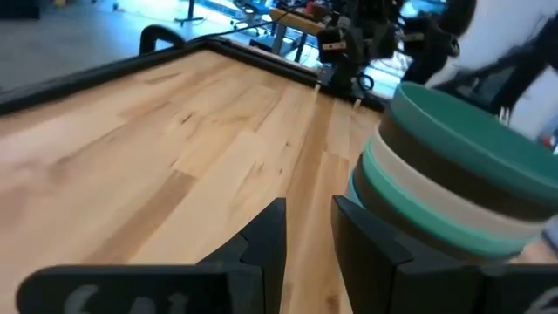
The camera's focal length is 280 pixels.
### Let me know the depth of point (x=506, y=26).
326.4 cm

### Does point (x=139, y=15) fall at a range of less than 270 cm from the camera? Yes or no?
No

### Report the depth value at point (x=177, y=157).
34.3 cm

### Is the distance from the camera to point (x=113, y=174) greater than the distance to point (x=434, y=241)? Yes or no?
Yes

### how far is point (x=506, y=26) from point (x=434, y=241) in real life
427.7 cm

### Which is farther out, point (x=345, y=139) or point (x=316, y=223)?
Point (x=345, y=139)

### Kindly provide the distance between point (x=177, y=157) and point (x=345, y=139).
30.7 cm

